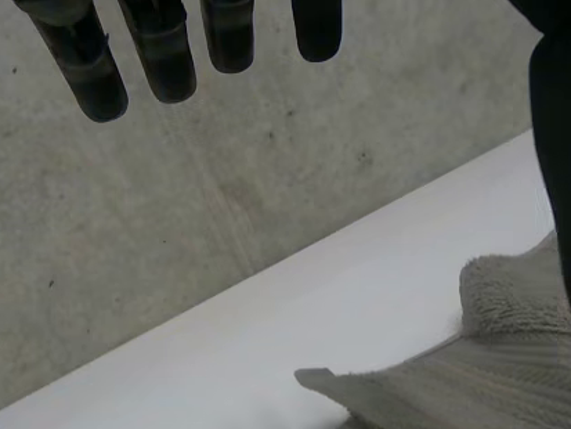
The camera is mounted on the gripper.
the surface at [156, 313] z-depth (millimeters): 665
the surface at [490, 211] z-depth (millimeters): 551
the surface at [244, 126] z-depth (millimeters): 698
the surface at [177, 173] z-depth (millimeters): 672
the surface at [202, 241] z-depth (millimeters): 683
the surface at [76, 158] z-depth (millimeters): 634
